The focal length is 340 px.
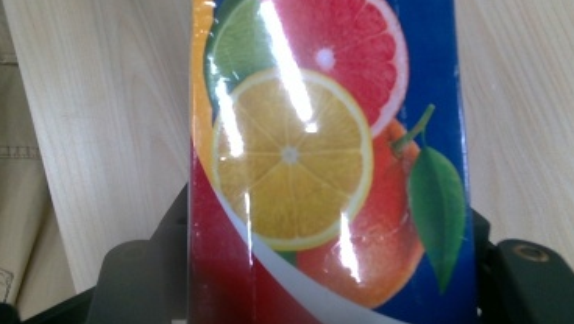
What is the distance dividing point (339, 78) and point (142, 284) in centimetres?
5.4

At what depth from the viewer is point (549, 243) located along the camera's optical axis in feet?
0.650

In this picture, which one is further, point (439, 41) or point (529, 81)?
point (529, 81)

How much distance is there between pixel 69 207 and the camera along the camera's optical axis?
198mm

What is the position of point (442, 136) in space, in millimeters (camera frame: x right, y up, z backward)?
(31, 5, -68)

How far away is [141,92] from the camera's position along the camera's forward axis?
209 mm

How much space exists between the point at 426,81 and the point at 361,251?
0.036 metres

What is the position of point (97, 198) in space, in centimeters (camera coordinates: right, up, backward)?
(-11.4, -2.2, -19.9)

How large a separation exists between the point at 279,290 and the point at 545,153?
0.211m

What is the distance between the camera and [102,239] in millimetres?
196

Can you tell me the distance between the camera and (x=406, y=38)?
0.230 ft

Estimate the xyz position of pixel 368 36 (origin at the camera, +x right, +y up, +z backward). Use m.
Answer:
(0.017, 0.026, -0.070)

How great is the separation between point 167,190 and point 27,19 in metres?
0.147

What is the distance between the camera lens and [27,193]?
24.1cm

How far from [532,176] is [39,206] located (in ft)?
1.086

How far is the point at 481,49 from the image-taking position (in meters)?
0.214

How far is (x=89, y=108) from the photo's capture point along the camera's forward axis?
0.207 metres

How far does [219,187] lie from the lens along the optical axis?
0.067 metres

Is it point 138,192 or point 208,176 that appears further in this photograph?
point 138,192

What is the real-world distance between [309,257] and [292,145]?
2.2 centimetres
